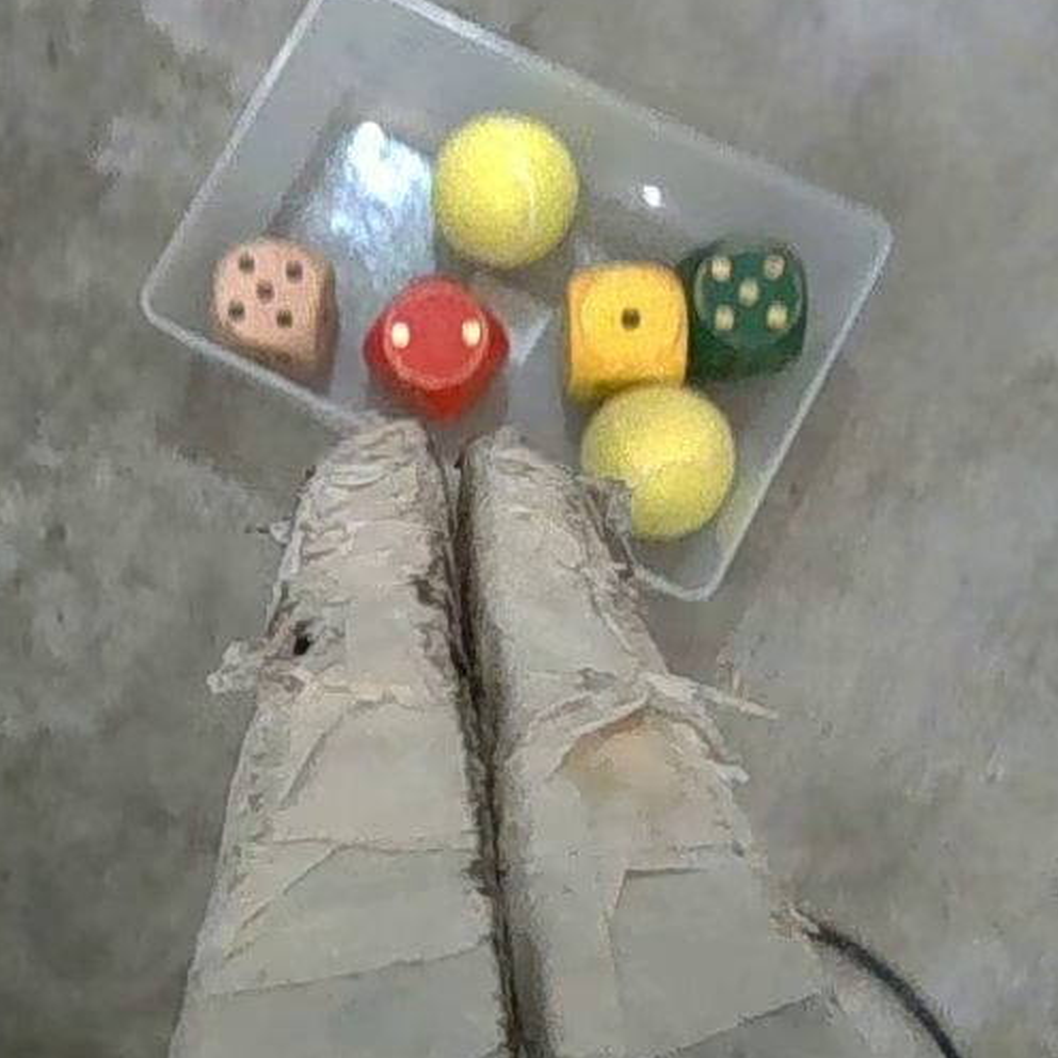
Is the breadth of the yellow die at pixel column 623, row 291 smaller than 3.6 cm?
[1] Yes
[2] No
2
